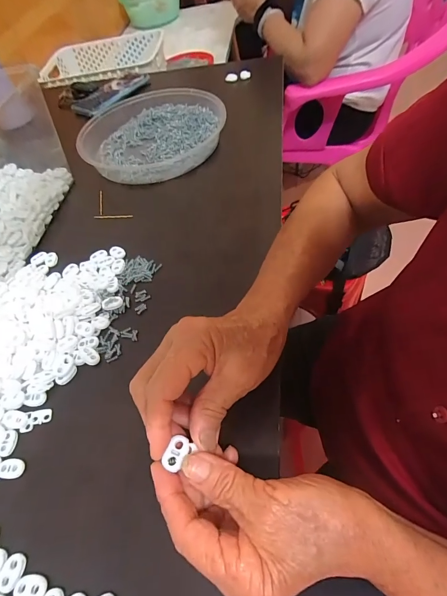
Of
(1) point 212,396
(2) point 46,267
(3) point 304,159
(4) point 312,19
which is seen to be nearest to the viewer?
(1) point 212,396

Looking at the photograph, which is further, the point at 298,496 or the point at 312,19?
the point at 312,19

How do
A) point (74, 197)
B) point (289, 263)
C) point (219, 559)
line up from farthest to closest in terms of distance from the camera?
point (74, 197) → point (289, 263) → point (219, 559)

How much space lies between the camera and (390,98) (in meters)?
1.110

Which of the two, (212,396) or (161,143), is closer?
(212,396)

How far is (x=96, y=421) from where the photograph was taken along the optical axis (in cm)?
28.1

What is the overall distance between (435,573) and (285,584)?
0.085 m

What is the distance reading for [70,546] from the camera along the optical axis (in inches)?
8.67

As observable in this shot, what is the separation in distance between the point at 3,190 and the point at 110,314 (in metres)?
0.303

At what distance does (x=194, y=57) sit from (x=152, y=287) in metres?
0.985

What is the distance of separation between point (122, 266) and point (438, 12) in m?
1.256

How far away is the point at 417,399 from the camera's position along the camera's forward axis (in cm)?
25.3

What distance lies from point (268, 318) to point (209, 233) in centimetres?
22.5

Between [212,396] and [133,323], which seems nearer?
[212,396]

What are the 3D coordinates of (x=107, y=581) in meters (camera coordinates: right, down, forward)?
(-0.082, 0.198, 0.206)

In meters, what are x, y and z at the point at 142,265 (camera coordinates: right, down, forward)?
(-0.099, -0.036, 0.383)

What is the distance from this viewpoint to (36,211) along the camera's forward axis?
439 millimetres

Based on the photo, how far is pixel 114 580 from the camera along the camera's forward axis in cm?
20.7

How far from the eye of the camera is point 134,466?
0.252 m

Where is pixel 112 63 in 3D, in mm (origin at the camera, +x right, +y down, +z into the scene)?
(-324, -658, 954)

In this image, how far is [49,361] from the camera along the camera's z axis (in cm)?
30.1

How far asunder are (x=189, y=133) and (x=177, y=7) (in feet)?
3.852

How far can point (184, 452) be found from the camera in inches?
7.82
